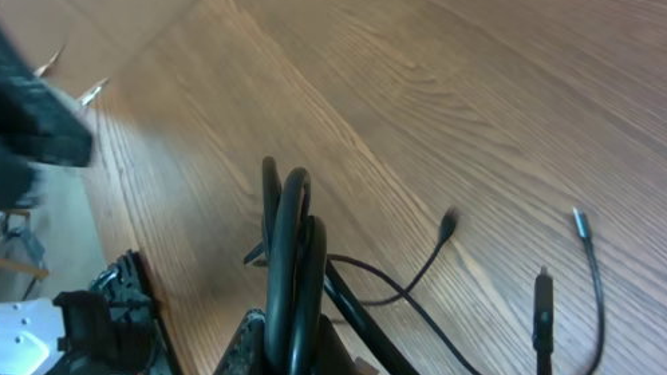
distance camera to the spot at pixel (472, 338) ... 44.3cm
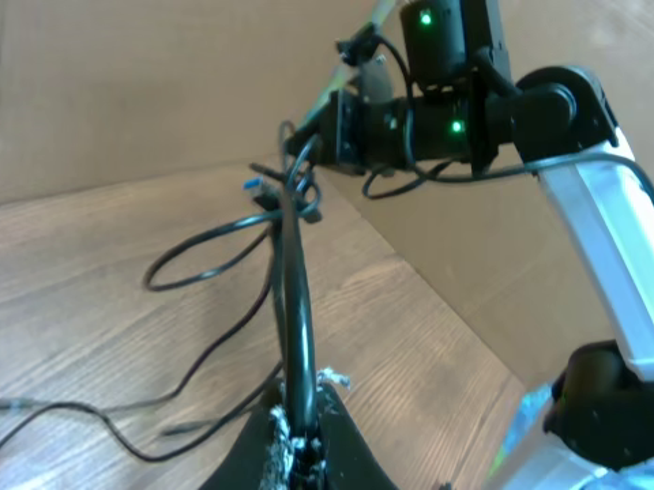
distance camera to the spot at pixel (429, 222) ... 104.7cm
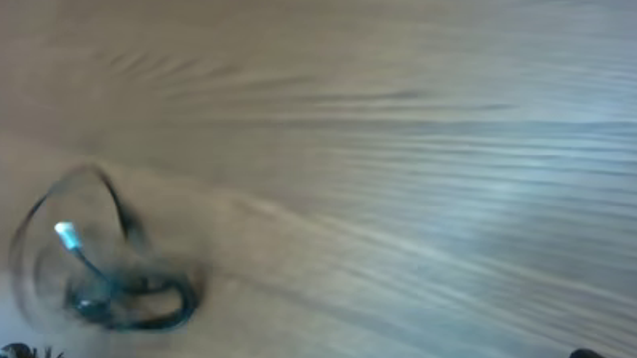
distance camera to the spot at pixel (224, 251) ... 49.7cm
